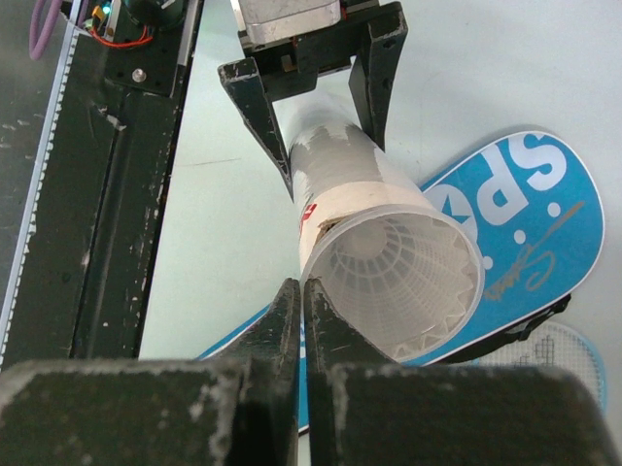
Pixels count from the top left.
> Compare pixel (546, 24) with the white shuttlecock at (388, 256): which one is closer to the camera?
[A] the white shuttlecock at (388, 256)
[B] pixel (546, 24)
[A]
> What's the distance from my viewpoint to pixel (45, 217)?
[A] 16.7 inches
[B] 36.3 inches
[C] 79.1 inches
[A]
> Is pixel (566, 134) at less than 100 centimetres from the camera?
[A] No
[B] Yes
[B]
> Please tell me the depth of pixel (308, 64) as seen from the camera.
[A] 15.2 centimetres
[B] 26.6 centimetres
[B]
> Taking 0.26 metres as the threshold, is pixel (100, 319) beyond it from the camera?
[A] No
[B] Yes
[B]
